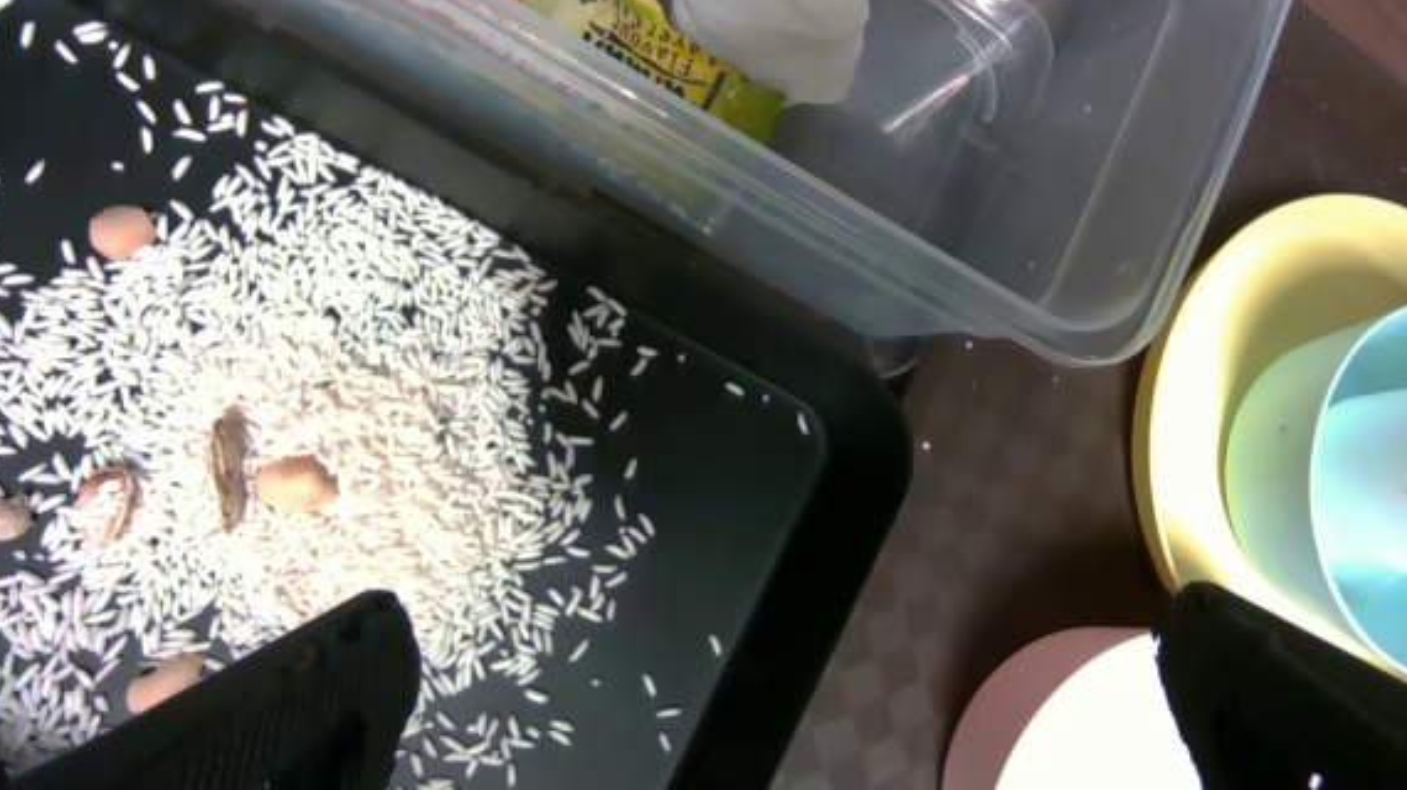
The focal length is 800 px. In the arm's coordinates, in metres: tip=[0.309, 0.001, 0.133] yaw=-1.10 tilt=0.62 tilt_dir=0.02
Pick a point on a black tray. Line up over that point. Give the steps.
Black tray: pixel (771, 509)
Spot straight below the gripper: (632, 509)
Offset right in the picture ≈ 0.041 m
Offset up in the picture ≈ -0.001 m
Picture right, in the arm's axes = (cos(yaw), sin(yaw)) = (cos(-1.10), sin(-1.10)) = (0.454, -0.891)
Picture up, in the arm's axes = (-sin(yaw), cos(yaw)) = (0.891, 0.454)
Move = offset right * picture right + offset up * picture up = 0.041 * (0.454, -0.891) + (-0.001) * (0.891, 0.454) = (0.018, -0.037) m
Goal = tip + move = (0.309, 0.001) + (0.018, -0.037) = (0.327, -0.036) m
Distance to move = sqrt(0.018^2 + (-0.037)^2) = 0.041 m
Lined up before moving (within 0.02 m)? 0.041 >= 0.02, so no
